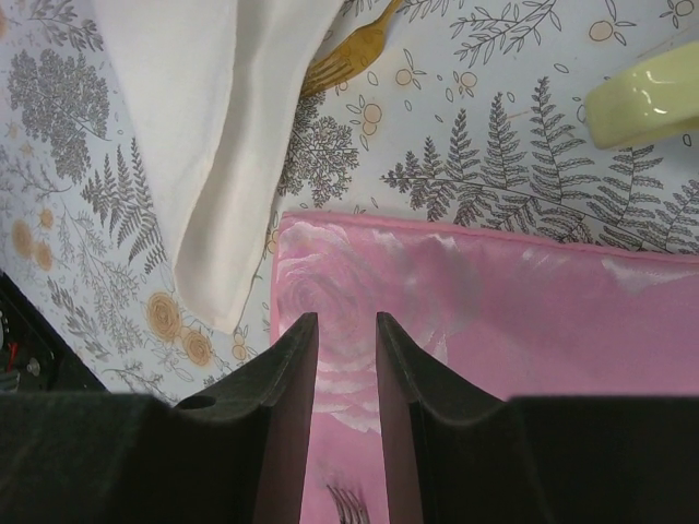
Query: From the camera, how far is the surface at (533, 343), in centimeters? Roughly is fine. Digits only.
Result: 20
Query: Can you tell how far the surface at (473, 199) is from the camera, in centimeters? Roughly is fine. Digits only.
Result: 21
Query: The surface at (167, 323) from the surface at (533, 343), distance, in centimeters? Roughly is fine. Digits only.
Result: 27
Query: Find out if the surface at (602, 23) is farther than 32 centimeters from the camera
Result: No.
